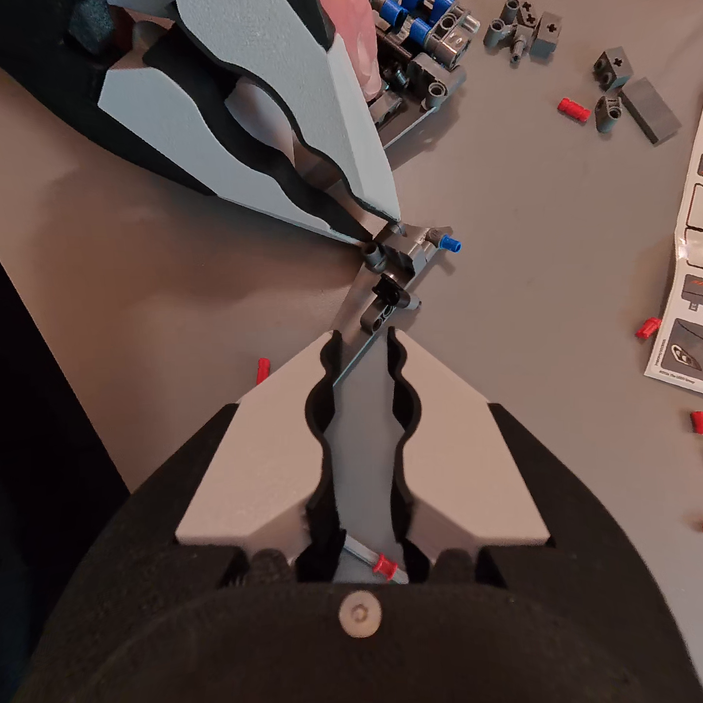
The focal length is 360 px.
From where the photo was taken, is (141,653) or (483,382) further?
(483,382)

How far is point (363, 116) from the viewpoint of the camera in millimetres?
121

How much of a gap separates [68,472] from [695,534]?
0.352 metres

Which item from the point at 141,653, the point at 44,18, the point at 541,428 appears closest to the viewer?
the point at 141,653

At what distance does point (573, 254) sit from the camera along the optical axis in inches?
6.64

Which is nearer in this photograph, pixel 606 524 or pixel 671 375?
pixel 606 524

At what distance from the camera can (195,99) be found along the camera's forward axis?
0.118 metres

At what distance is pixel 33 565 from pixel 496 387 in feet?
0.917

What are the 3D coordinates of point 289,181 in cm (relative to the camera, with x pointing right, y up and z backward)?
(-2.3, 6.5, -14.2)

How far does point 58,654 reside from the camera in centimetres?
4.8

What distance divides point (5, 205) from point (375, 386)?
7.21 inches

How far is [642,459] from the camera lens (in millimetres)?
152

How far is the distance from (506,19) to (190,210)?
7.28 inches

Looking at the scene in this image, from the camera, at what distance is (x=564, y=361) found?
0.160m

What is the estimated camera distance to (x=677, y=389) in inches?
6.22

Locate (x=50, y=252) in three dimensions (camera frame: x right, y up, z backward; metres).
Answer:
(-0.132, 0.043, -0.166)

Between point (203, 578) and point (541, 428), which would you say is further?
point (541, 428)

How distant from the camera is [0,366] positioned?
25.2 cm

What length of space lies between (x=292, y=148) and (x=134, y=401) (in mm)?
136

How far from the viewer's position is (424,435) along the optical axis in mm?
83

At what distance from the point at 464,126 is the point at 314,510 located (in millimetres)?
191

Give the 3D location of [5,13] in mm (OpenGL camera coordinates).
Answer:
(-89, 87, -101)

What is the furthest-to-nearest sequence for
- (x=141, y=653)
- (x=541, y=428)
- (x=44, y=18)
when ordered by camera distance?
(x=541, y=428) → (x=44, y=18) → (x=141, y=653)
